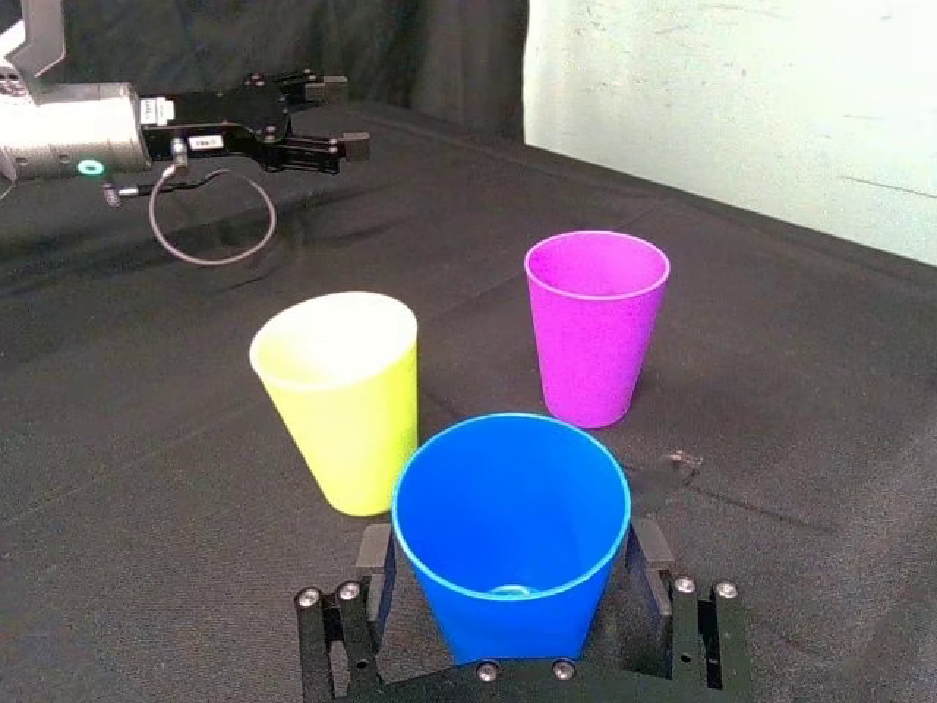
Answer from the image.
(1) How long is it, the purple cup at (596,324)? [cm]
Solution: 9.6 cm
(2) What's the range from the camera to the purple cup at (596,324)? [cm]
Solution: 24.0 cm
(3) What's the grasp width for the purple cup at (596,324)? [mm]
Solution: 53 mm
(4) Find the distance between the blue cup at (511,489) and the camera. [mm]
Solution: 186 mm
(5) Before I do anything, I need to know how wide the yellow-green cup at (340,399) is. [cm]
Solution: 5.4 cm
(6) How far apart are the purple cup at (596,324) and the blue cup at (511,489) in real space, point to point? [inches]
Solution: 3.4 in
